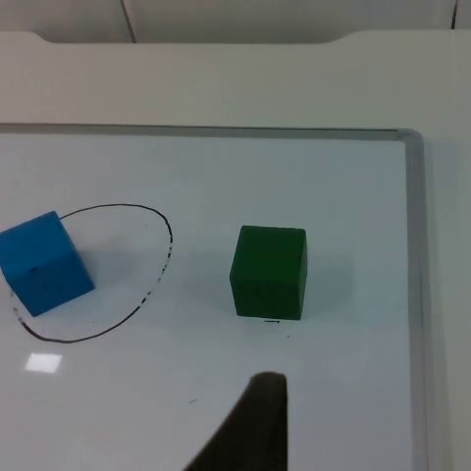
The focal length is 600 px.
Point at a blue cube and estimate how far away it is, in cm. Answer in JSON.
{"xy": [40, 261], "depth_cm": 42.9}
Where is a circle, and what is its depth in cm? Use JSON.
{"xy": [147, 295], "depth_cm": 46.9}
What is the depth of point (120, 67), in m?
0.687
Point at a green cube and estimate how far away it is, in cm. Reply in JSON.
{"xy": [270, 272], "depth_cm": 41.2}
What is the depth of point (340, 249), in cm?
48.9
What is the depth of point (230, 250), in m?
0.494
